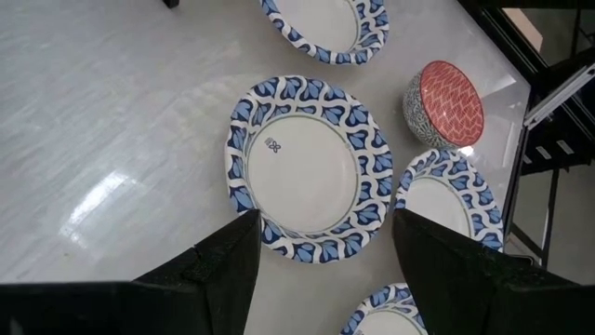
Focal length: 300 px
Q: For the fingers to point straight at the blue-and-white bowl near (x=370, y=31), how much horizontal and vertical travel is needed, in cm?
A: 8.1 cm to the right / 9.4 cm up.
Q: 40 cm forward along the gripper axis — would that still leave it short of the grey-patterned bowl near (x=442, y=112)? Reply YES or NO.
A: NO.
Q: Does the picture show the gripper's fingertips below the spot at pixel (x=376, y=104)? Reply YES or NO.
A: YES.
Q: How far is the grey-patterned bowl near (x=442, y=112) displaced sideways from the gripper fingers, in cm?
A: 17.0 cm to the right.
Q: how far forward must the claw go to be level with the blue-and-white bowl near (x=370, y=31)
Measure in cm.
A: Roughly 33.7 cm.
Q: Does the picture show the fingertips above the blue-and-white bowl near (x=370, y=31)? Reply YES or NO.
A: NO.
